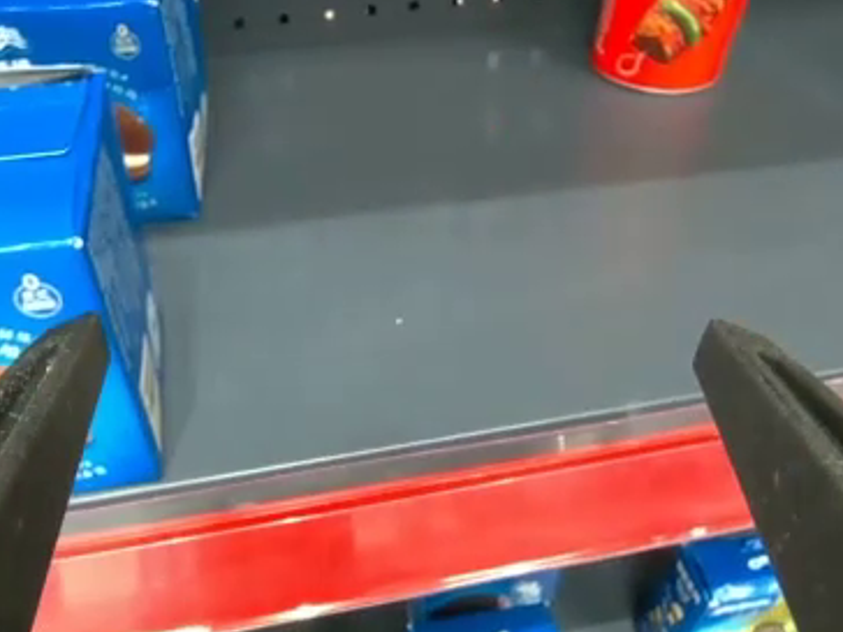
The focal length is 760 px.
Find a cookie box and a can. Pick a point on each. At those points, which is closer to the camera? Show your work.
Cookie box: at (716, 628), depth: about 50.1 cm
Can: at (675, 3), depth: about 34.1 cm
Compare the depths: 34.1 < 50.1
Answer: can
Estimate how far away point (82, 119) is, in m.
0.18
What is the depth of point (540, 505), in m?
0.23
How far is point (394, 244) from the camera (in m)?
0.29
